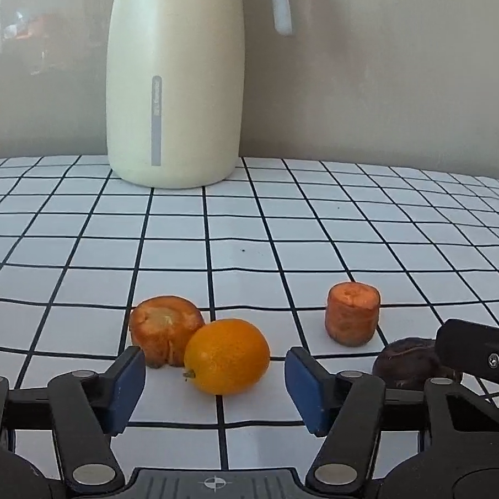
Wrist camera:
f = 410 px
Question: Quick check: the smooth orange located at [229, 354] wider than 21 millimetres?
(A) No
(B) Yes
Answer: (B)

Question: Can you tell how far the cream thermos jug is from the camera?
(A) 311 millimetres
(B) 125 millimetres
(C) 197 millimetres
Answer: (A)

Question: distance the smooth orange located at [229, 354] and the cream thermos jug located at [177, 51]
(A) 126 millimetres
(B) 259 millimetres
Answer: (B)

